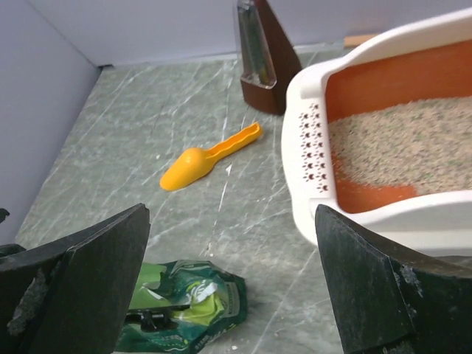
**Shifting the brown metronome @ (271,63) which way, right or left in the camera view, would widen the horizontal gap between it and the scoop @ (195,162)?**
right

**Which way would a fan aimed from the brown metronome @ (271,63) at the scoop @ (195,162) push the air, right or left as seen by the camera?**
left

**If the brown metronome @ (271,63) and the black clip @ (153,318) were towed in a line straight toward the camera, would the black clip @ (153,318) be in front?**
yes

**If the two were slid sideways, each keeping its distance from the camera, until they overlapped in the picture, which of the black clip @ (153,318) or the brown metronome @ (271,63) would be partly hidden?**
the brown metronome

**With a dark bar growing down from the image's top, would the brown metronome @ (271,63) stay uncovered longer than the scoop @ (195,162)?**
no

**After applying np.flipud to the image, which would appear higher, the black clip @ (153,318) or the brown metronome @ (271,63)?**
the black clip

